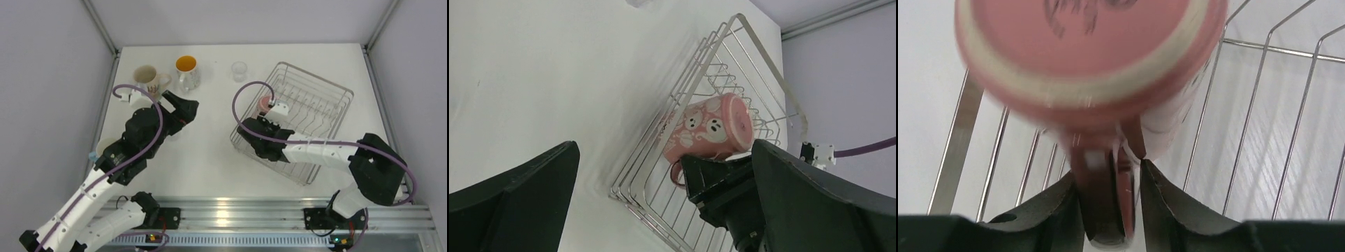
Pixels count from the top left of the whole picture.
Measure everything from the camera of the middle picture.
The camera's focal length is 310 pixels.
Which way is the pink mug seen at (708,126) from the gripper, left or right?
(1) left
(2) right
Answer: 2
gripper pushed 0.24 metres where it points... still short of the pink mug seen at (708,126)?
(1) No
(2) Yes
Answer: 1
